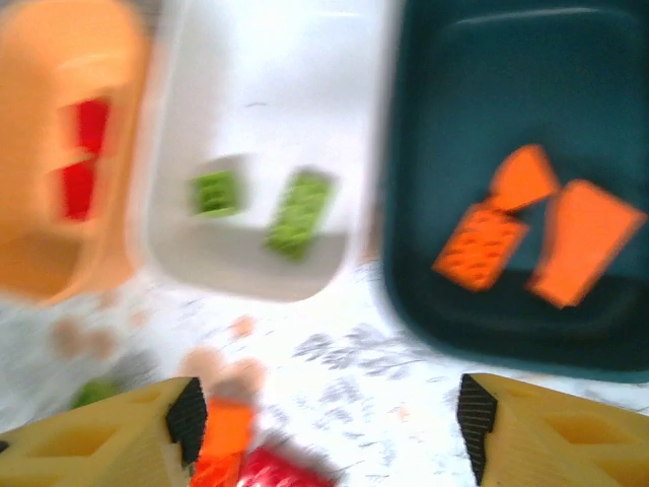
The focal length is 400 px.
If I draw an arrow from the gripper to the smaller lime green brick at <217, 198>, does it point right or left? Left
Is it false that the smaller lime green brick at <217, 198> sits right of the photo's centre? Yes
